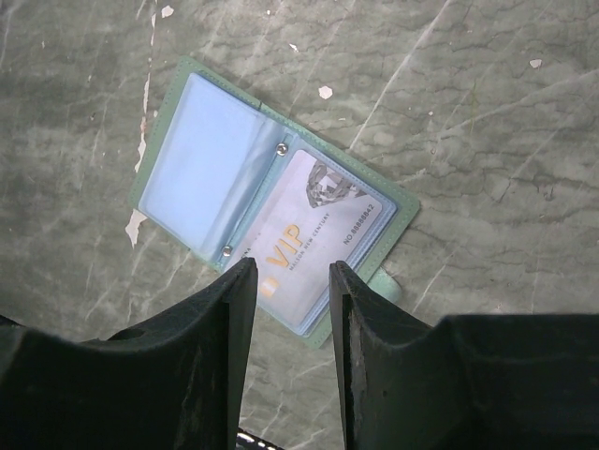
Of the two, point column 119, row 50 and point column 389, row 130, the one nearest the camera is point column 389, row 130.
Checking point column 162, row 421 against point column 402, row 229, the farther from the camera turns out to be point column 402, row 229.
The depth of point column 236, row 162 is 21 cm.
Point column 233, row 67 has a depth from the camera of 21 cm.
